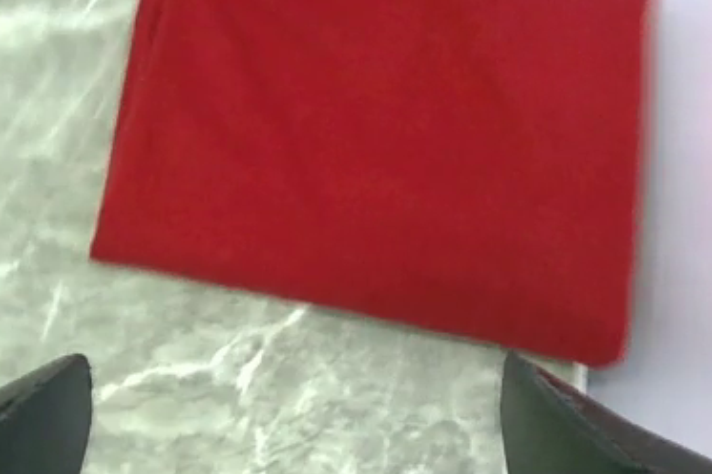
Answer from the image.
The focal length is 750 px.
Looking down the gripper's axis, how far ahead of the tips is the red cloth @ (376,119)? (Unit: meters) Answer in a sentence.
Along the tool axis, the red cloth @ (376,119) sits beyond the tool tip by 0.22 meters.
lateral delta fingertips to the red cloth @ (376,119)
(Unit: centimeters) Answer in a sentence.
The side-to-side move that centers the gripper on the red cloth @ (376,119) is 3 centimeters to the right.
